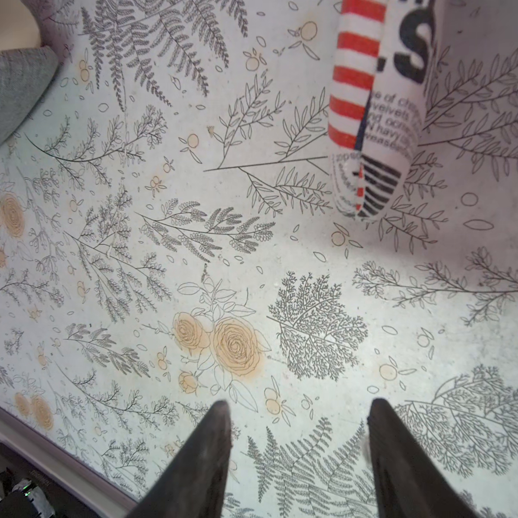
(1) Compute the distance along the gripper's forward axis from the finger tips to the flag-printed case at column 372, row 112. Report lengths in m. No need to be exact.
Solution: 0.04 meters
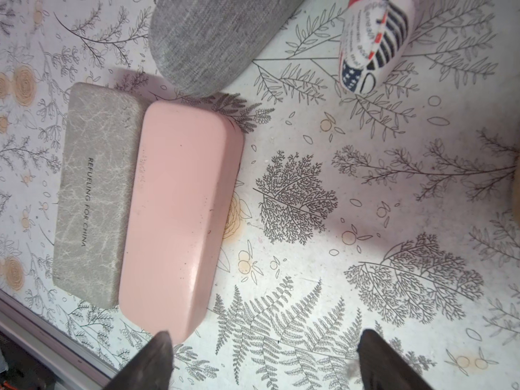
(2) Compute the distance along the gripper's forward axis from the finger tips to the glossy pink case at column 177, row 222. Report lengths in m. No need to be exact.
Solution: 0.09 meters
